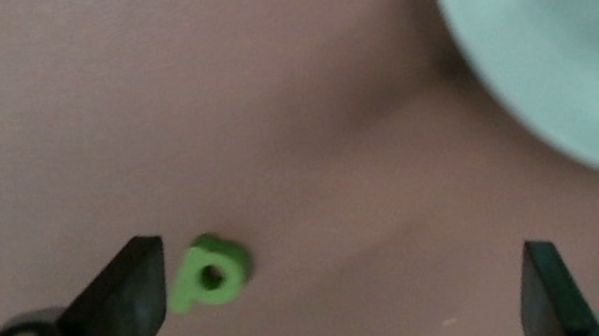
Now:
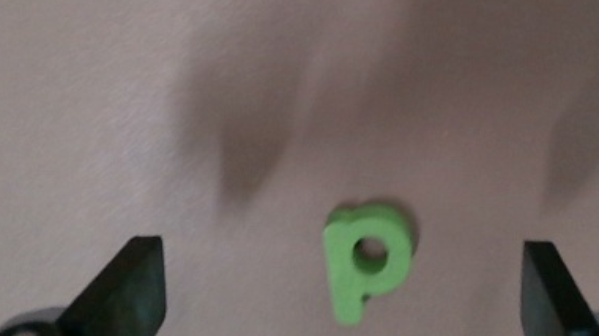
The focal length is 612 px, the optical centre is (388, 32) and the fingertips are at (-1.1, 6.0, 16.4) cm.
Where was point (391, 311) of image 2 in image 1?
[208, 314]
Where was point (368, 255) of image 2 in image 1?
[210, 275]
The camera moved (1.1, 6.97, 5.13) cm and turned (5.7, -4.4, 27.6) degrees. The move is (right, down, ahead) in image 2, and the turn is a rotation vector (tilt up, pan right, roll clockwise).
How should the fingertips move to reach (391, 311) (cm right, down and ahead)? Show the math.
Same point in image 1: (208, 314)
Lens distortion: small
With the camera's turn undone = (208, 314) rotated by (-5.7, 4.4, -27.6) degrees = (419, 430)
Shift in y = 430 − 311 = 119 px
Pixels from centre = 430 − 32 = 398 px
Depth = (focal length × move down − pixels from centre × move ahead) ÷ shift = (612 × 6.97 − 398 × 5.13) ÷ 119 = (4265.64 − 2041.74) ÷ 119 = 2223.9 ÷ 119 = 18.7 cm
Right of the camera = (x − centre x) × depth ÷ focal length = (391 − 388) × 18.7 ÷ 612 = 0.1 cm
Down from the camera = (y − centre y) × depth ÷ focal length = (311 − 32) × 18.7 ÷ 612 = 8.5 cm
From the fingertips = (right, down, depth) − fingertips = (0.1, 8.5, 18.7) − (-1.1, 6.0, 16.4) = (1.2, 2.5, 2.3) cm
If I closed now, would that point be between the fingertips? no
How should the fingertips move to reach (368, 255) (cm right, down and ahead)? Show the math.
Same point in image 1: (210, 275)
Lens distortion: small
With the camera's turn undone = (210, 275) rotated by (-5.7, 4.4, -27.6) degrees = (402, 390)
Shift in y = 390 − 255 = 135 px
Pixels from centre = 390 − 32 = 358 px
Depth = (focal length × move down − pixels from centre × move ahead) ÷ shift = (612 × 6.97 − 358 × 5.13) ÷ 135 = (4265.64 − 1836.54) ÷ 135 = 2429.1 ÷ 135 = 18.0 cm
Right of the camera = (x − centre x) × depth ÷ focal length = (368 − 388) × 18.0 ÷ 612 = -0.6 cm
Down from the camera = (y − centre y) × depth ÷ focal length = (255 − 32) × 18.0 ÷ 612 = 6.6 cm
From the fingertips = (right, down, depth) − fingertips = (-0.6, 6.6, 18.0) − (-1.1, 6.0, 16.4) = (0.5, 0.6, 1.6) cm
If I closed now, would that point be between the fingertips? no
